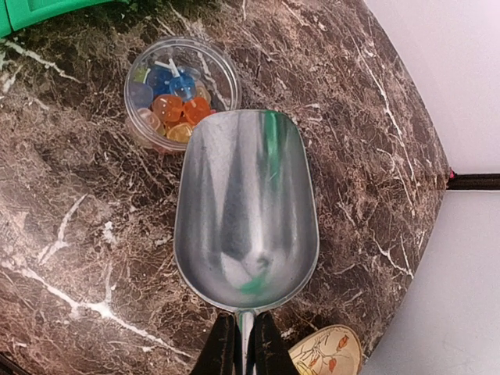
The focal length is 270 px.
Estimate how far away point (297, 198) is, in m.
0.12
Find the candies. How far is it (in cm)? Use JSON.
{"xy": [171, 97], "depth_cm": 19.1}
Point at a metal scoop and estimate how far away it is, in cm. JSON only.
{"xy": [246, 202], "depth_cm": 11.2}
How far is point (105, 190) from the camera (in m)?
0.20
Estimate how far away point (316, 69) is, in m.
0.30
